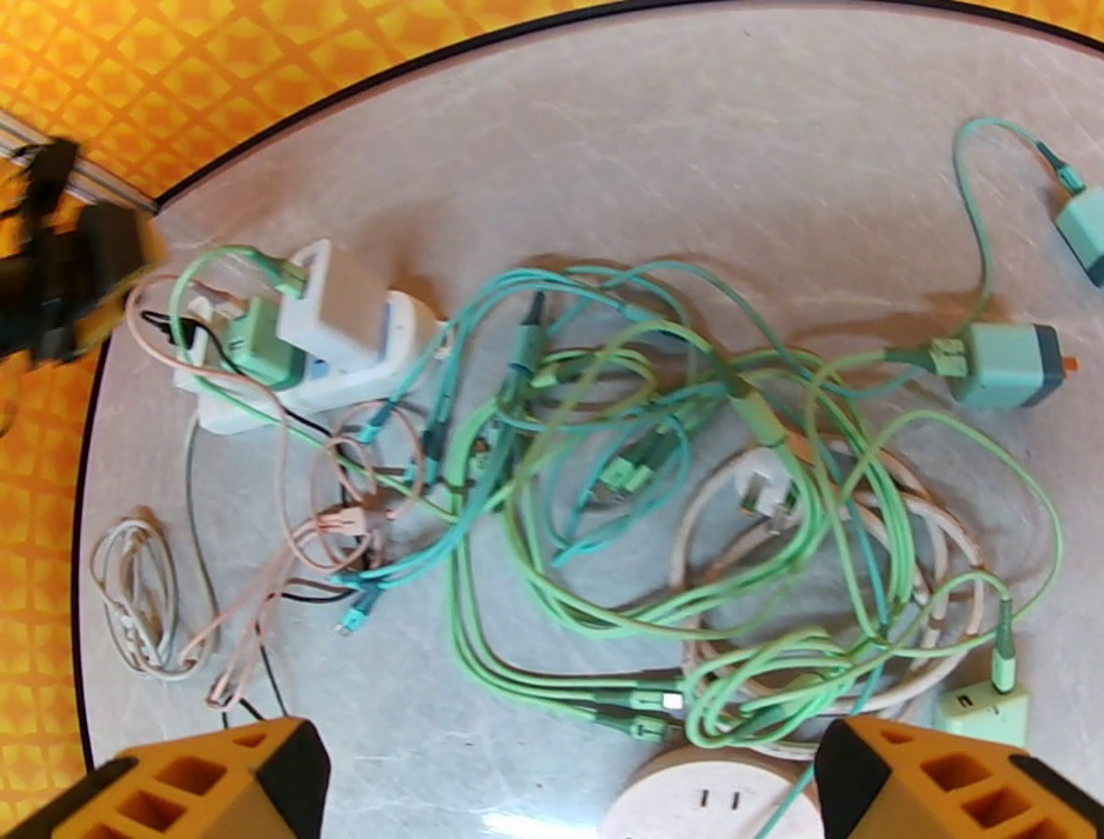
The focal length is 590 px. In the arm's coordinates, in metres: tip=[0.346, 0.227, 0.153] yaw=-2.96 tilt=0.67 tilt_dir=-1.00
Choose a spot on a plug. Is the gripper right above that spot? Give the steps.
Plug: at (1002, 364)
Where the gripper would land: (686, 615)
Error right in the image ≈ 0.143 m
Error up in the image ≈ 0.096 m
Image right, in the arm's axes = (cos(yaw), sin(yaw)) = (cos(-2.96), sin(-2.96)) = (-0.984, -0.181)
Image up, in the arm's axes = (-sin(yaw), cos(yaw)) = (0.181, -0.984)
Move = error right · image right + error up · image up = 0.143 · (-0.984, -0.181) + 0.096 · (0.181, -0.984) = (-0.123, -0.120) m
Goal = tip + move = (0.346, 0.227) + (-0.123, -0.120) = (0.223, 0.107) m
Length of the move = √((-0.123)² + (-0.120)²) = 0.172 m
Lined up (within 0.02 m)? 0.172 ≥ 0.02, so no
